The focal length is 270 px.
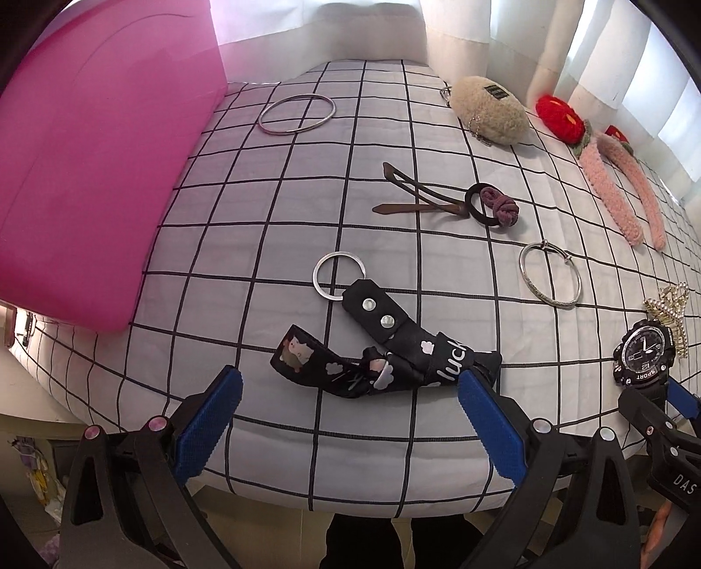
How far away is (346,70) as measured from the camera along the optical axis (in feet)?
0.779

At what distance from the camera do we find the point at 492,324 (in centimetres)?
13.6

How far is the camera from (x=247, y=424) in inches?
4.81

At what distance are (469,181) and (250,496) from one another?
24.8cm

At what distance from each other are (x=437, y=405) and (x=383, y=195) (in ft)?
0.429

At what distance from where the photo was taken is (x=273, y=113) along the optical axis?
210 mm

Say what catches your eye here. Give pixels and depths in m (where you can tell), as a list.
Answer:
- brown clip [460, 203]: 0.161 m
- beige fuzzy pouch [489, 109]: 0.158 m
- large pink tub [88, 174]
- cloth [280, 210]: 0.166 m
- black strap keychain [386, 342]: 0.132 m
- silver bangle [297, 113]

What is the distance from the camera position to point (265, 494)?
10.9 cm

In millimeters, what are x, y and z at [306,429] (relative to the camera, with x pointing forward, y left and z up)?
(122, 22, -68)

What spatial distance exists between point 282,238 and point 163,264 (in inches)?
3.65

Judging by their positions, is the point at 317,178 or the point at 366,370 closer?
the point at 366,370

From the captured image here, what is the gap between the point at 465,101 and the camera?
0.168m

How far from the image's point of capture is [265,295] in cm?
14.7

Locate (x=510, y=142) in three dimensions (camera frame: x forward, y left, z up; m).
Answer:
(0.176, -0.139, 0.130)

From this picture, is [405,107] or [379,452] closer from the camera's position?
[379,452]

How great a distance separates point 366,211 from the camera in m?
0.163

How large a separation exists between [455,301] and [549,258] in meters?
0.085

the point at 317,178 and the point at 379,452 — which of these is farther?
the point at 317,178
